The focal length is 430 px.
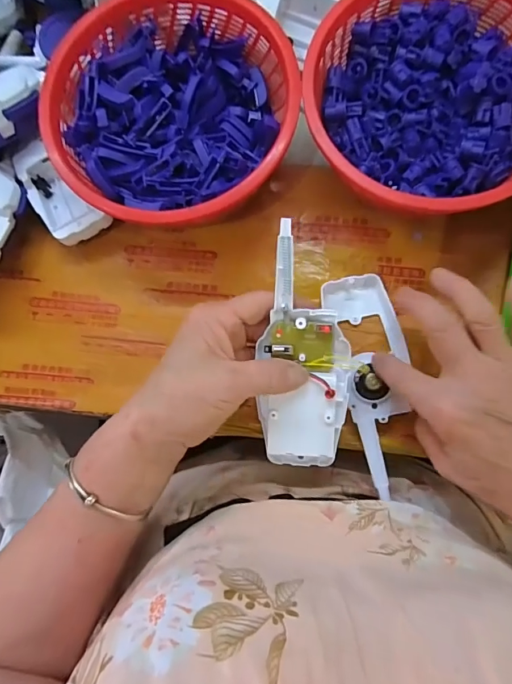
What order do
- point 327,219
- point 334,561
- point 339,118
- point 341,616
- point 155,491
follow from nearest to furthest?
point 341,616 < point 334,561 < point 155,491 < point 339,118 < point 327,219

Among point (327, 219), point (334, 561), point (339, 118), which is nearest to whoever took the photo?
point (334, 561)

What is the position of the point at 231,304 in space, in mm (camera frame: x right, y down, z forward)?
(-16, -24, 284)

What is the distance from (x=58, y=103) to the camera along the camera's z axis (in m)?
0.329

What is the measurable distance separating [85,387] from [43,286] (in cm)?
10.0

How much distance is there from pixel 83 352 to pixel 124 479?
142mm

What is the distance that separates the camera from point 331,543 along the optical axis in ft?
0.877

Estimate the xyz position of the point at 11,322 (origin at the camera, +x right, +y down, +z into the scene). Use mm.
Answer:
(-212, -16, 382)

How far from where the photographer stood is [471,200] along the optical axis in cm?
29.7

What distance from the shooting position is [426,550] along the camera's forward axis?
0.260 m

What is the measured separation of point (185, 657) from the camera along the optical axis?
18.5 cm

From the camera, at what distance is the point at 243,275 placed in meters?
0.368

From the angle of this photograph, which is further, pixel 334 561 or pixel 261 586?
pixel 334 561

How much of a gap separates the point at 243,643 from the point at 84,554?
0.438 feet

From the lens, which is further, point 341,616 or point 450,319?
point 450,319

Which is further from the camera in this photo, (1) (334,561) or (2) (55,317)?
(2) (55,317)

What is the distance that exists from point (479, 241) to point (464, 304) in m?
0.108

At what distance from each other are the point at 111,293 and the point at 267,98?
203 mm

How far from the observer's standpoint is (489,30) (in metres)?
0.325

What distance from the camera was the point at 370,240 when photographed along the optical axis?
36.1cm

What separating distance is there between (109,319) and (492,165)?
32.0 centimetres

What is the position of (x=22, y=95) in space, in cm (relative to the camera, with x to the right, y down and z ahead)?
(-17.6, -18.6, 33.8)

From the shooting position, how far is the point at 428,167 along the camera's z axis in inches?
12.76
